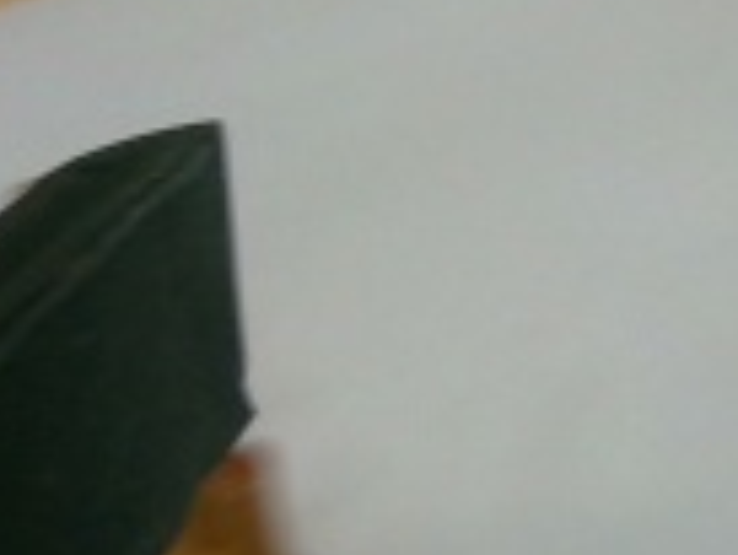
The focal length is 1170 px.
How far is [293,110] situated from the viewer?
1.288 feet

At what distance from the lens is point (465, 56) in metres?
0.404

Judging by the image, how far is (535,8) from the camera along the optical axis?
0.421 meters

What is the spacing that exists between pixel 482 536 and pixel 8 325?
0.221 metres

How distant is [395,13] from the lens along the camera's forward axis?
42.6cm

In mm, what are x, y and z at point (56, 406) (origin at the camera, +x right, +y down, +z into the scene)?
(-18, 7, 76)

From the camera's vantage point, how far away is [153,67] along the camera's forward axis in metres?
0.415

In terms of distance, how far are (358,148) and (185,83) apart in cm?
6.8

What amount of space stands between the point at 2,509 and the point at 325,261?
0.903 ft

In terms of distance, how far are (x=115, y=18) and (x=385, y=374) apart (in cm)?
19.2

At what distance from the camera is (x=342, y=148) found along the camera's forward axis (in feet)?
1.241

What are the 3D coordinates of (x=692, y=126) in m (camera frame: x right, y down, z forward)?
(0.105, -0.049, 0.369)

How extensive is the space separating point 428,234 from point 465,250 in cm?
1.3

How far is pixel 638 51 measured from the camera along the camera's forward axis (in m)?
0.400

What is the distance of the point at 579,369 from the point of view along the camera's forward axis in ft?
1.017

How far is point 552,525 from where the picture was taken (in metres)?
0.281

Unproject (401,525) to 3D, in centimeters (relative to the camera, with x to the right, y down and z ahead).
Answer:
(0.9, 5.7, 28.6)
